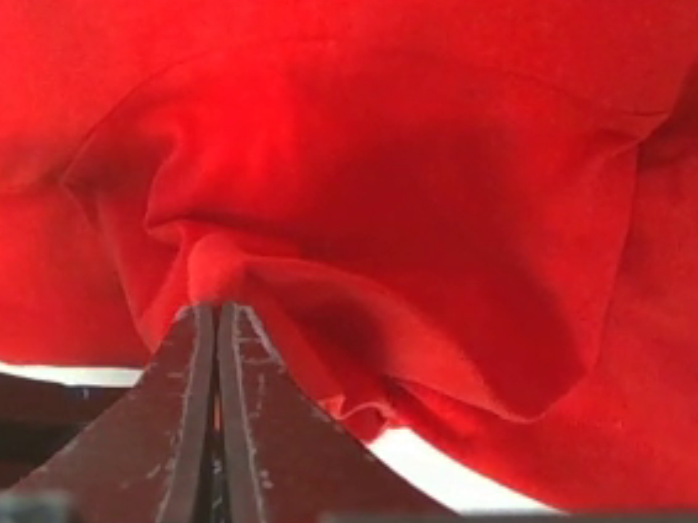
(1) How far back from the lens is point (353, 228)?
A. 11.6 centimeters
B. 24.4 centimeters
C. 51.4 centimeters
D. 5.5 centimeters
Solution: B.
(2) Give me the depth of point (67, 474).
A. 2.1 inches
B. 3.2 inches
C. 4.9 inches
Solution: B.
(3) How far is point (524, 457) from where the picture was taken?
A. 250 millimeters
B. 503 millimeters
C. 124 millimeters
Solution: A.
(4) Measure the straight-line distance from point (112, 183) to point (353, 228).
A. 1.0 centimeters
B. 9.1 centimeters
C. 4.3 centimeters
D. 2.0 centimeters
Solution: B.
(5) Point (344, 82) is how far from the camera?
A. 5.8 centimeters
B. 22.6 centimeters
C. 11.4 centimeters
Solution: B.
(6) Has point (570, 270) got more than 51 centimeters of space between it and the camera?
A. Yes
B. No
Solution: B.
